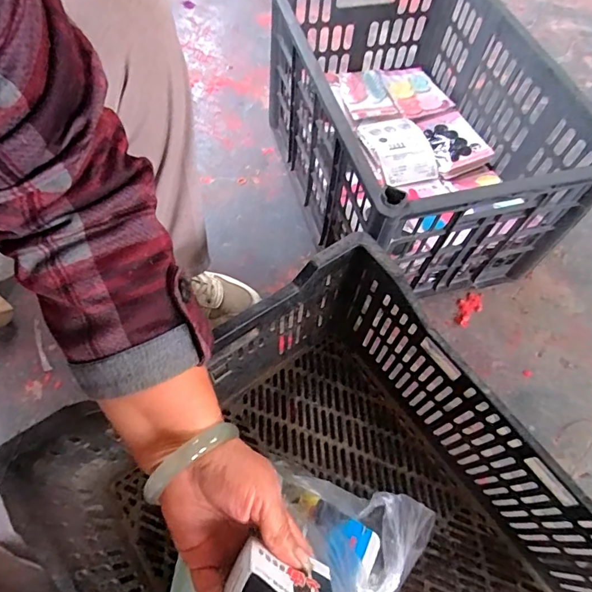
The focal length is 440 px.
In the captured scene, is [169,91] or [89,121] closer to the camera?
[89,121]

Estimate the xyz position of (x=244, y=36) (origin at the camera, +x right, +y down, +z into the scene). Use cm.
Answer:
(-12.6, -64.2, 107.4)

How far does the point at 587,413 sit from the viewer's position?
64.7 cm

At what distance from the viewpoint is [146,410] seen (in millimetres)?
304

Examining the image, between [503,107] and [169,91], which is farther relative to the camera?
[503,107]

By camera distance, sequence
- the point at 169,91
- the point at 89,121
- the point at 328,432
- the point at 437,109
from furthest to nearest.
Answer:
the point at 437,109 > the point at 328,432 > the point at 169,91 > the point at 89,121

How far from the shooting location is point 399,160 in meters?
0.691

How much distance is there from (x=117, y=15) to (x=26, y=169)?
0.151 metres

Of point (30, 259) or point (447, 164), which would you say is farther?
point (447, 164)

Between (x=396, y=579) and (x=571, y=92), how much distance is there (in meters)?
0.590

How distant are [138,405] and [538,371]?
1.977 ft

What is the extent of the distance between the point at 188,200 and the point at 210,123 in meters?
0.472

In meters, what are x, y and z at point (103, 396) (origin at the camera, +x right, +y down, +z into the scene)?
(-0.128, 0.066, 0.298)

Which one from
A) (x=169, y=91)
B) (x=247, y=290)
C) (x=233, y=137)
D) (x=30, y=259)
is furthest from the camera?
(x=233, y=137)

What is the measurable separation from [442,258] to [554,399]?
275mm

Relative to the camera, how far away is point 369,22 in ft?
2.384

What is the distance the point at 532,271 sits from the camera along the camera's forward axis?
73.6cm

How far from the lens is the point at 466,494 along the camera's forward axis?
1.873 ft

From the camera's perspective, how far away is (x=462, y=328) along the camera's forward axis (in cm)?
69.7

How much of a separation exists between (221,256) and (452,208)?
40.2cm

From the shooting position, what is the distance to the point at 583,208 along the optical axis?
570 mm

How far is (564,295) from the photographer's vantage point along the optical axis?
735mm

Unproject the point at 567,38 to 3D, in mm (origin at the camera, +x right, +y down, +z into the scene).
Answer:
(666, -633, 1061)
